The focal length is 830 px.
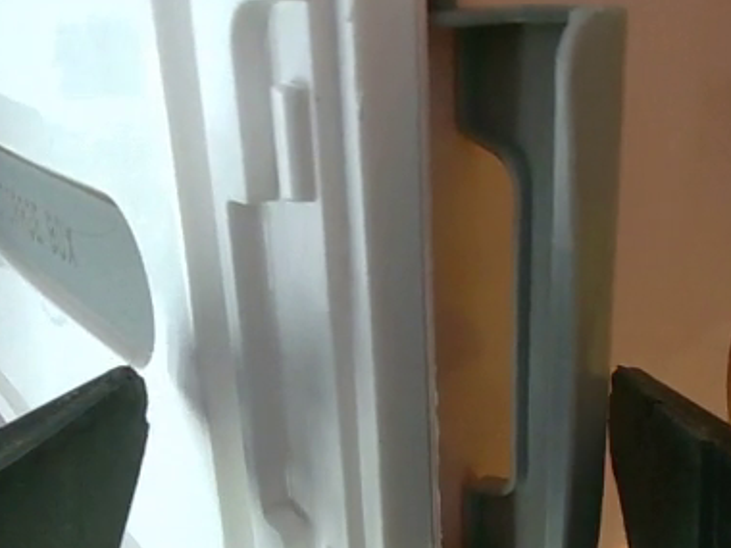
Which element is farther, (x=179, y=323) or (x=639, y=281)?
(x=639, y=281)

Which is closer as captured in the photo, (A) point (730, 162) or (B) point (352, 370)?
(B) point (352, 370)

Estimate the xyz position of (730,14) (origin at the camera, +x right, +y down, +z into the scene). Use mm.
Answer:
(86, -61, 190)

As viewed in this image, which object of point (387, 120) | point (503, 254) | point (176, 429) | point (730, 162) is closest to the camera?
point (387, 120)

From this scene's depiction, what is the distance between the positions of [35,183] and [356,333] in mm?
130

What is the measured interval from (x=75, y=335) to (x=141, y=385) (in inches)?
3.19

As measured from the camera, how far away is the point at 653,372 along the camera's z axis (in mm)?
201

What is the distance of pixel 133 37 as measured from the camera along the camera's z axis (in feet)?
0.431

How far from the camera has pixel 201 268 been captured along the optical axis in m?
0.135

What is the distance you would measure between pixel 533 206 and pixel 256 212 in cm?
4.1

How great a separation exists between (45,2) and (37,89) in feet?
0.089

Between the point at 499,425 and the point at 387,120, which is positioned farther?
the point at 499,425

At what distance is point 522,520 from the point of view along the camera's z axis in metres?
0.140

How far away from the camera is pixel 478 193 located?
0.130 metres

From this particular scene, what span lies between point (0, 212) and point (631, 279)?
0.187m

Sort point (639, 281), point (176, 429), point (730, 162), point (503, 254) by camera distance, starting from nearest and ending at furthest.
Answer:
point (503, 254) → point (176, 429) → point (639, 281) → point (730, 162)

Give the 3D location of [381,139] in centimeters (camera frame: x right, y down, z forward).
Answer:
(0.2, -1.7, 10.7)

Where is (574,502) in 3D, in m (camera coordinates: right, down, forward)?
(0.033, 0.036, 0.128)

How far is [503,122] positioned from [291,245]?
0.115ft

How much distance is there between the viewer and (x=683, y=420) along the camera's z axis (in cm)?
11.0

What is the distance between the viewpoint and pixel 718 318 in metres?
0.222

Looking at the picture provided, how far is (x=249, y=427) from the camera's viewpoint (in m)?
0.138

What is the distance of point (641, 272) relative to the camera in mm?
185
